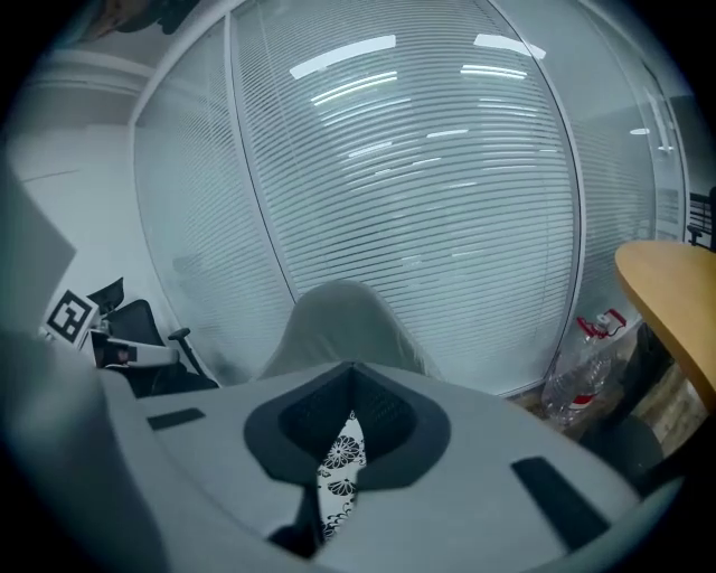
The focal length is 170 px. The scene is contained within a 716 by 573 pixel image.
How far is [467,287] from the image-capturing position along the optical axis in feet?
1.527

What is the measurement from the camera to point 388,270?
50.3 centimetres

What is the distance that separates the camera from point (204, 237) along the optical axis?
59.3 centimetres

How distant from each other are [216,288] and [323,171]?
722 mm

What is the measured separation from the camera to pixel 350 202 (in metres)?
0.458

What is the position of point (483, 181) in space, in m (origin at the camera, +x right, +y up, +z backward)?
(0.344, 0.275, -0.361)

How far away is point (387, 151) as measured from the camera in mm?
390

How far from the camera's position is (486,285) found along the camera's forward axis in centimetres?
44.9

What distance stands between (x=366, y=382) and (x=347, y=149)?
0.537m

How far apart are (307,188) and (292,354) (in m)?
0.501

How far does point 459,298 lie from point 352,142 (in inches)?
22.04

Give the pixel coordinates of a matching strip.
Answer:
[337, 470]

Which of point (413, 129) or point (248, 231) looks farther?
point (248, 231)

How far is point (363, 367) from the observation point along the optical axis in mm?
94

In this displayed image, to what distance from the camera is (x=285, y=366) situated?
0.446m

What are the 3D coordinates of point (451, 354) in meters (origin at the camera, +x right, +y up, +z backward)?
(0.347, -0.271, -0.557)

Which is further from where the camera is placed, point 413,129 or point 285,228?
point 285,228
